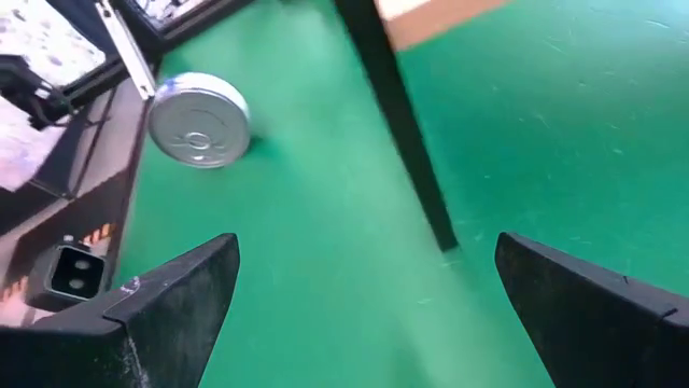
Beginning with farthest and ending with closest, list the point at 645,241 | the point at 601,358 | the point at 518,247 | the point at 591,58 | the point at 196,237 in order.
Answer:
the point at 196,237, the point at 591,58, the point at 645,241, the point at 518,247, the point at 601,358

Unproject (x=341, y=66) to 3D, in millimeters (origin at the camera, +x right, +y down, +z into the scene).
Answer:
(-2, -131, 356)

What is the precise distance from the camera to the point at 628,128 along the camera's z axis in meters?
0.204

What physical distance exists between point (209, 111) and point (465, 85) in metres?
0.213

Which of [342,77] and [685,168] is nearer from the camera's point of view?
[685,168]

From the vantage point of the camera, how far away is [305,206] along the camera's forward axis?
0.903 feet

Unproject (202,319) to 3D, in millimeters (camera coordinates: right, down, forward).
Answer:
(-34, 30, 84)

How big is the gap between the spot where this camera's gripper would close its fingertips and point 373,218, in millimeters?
135

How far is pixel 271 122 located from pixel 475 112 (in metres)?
0.196

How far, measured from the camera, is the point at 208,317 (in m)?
0.086

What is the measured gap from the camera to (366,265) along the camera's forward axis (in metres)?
0.227

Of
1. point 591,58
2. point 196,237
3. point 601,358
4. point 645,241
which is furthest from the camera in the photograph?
point 196,237

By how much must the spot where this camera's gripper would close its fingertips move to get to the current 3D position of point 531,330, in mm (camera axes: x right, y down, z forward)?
(39, 17, -17)

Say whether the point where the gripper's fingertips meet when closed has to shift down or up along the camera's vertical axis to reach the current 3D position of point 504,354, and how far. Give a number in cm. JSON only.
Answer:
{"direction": "down", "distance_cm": 6.0}

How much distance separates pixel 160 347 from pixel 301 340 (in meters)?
0.162

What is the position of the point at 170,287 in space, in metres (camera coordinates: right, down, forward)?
(-0.035, 0.019, 0.070)

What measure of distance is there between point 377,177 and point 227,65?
12.36 inches

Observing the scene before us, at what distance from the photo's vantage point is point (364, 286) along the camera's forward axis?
0.720 ft

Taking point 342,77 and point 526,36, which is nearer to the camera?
point 526,36

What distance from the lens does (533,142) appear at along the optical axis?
22.5 cm

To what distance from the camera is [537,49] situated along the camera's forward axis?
265 millimetres

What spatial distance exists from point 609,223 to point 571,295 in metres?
0.137

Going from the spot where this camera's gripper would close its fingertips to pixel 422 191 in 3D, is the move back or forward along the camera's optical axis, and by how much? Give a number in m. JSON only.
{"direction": "forward", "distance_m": 0.053}

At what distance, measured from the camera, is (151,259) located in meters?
0.318

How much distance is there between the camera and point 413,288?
20.6 cm

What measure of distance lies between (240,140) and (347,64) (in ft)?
0.435

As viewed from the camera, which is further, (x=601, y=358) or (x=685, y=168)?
(x=685, y=168)
